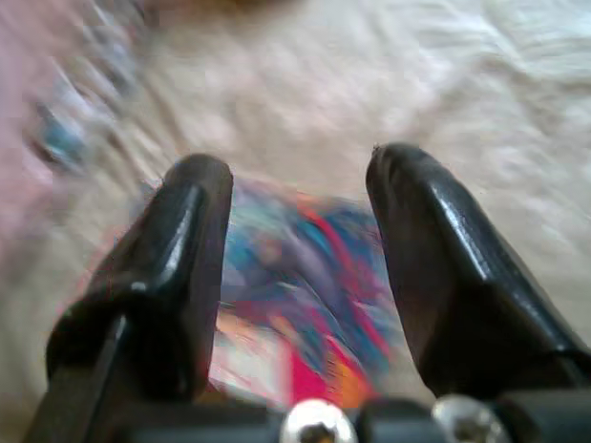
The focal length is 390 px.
Input: Let me know the depth of the surface at (119, 60). A rough figure will do.
Output: The range from the camera to the surface at (119, 60) is 39 centimetres.
Input: Depth of the surface at (383, 60) from the viewer? A rough figure will do.
Output: Looking through the camera, the surface at (383, 60) is about 39 centimetres away.
Input: Do you think the surface at (292, 327) or the surface at (6, 215) is closer to the camera?
Output: Of the surface at (292, 327) and the surface at (6, 215), the lower depth value goes to the surface at (292, 327).
Input: Looking at this photo, is the surface at (562, 141) farther from the camera than the surface at (251, 328)?
Output: yes
Input: Estimate the true distance between the surface at (563, 97) and the surface at (383, 60). A rough figure will do.
Output: Going straight from the surface at (563, 97) to the surface at (383, 60) covers 17 centimetres.
Input: distance from camera to the surface at (563, 97)? A rough figure will do.
Output: The surface at (563, 97) is at a depth of 35 centimetres.
